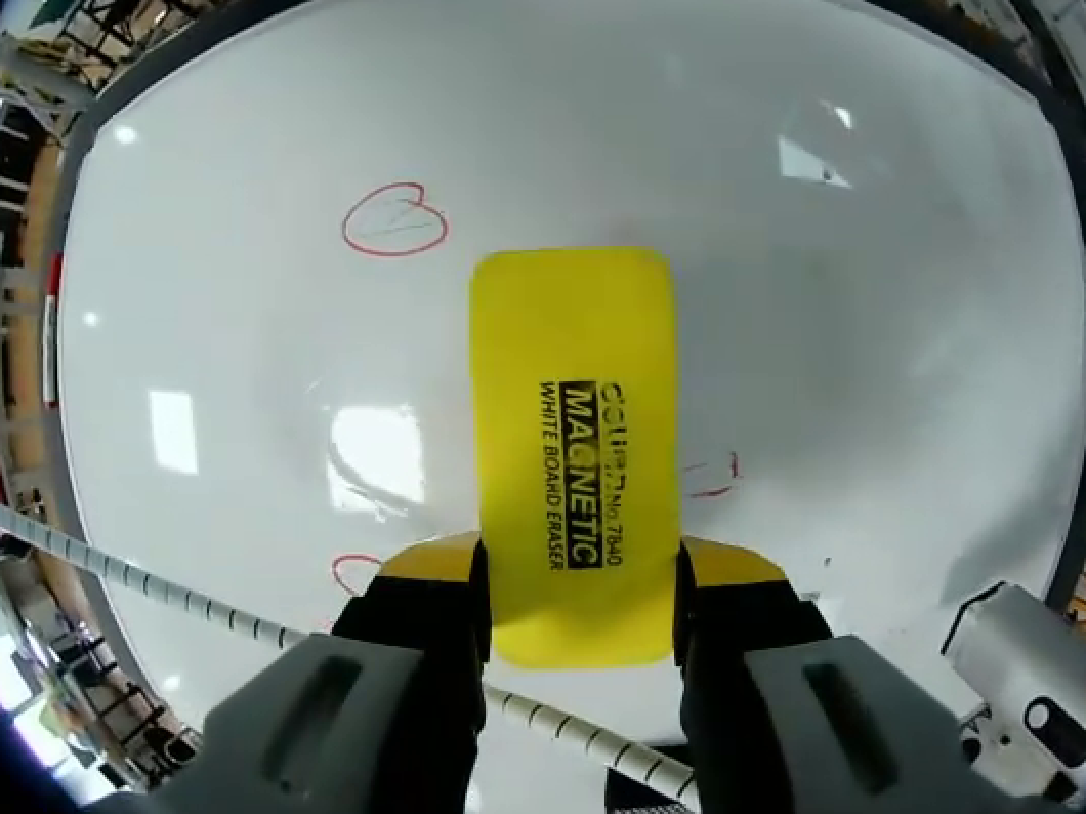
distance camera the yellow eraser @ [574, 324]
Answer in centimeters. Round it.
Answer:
About 9 centimeters.
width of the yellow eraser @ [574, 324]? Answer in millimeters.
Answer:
Around 42 millimeters across.
